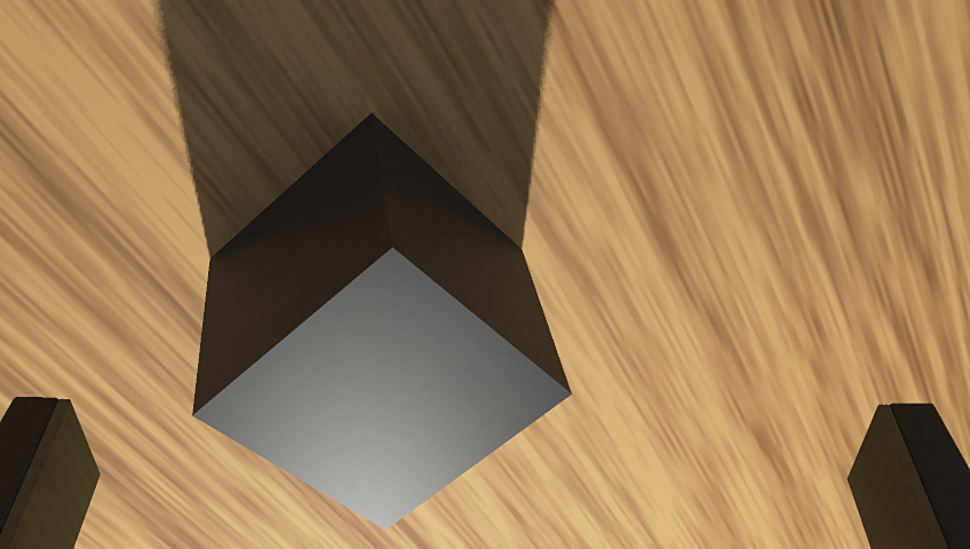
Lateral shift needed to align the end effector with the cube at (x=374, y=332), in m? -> left by 0.016 m
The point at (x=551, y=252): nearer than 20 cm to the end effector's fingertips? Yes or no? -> yes
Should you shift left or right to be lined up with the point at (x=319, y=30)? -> left
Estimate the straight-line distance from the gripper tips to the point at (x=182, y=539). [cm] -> 13.4 cm
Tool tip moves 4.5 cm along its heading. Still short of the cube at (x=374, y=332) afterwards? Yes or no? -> no
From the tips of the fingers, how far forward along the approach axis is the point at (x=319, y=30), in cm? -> 6.9 cm
